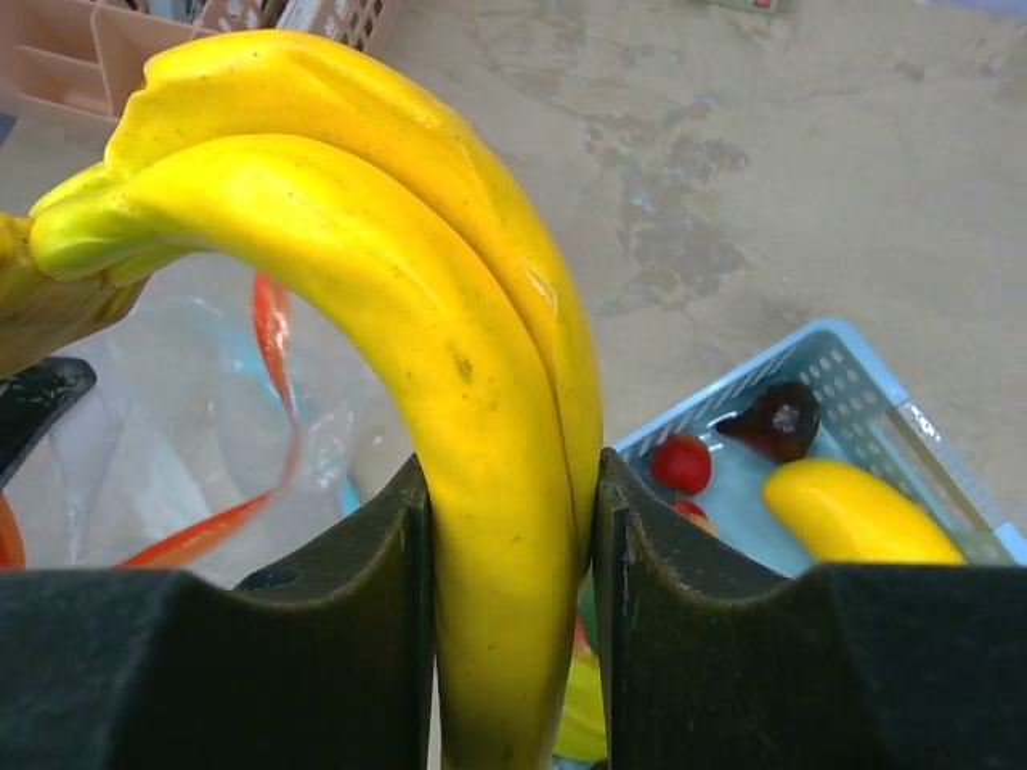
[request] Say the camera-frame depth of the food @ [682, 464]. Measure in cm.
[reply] 39.5
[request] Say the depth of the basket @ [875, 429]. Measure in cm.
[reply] 37.5
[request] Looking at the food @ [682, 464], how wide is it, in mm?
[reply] 38
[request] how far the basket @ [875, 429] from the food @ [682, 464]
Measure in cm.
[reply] 11.5
